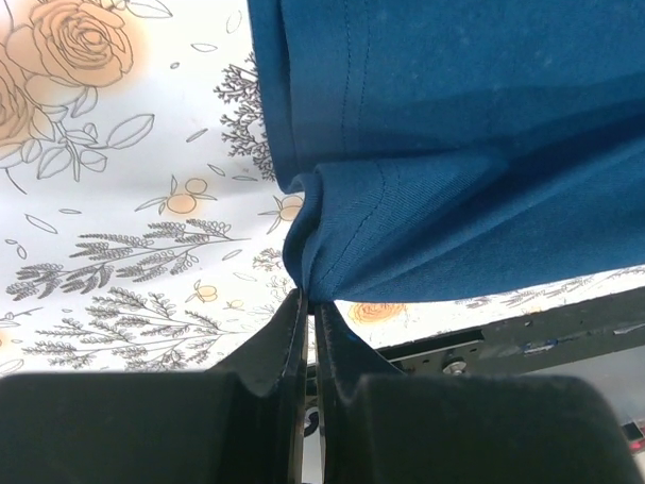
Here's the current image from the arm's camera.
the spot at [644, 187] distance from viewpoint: 207 millimetres
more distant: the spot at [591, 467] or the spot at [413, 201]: the spot at [413, 201]
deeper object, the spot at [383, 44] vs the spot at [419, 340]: the spot at [419, 340]
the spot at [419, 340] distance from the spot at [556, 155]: 178 millimetres
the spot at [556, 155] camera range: 184 millimetres
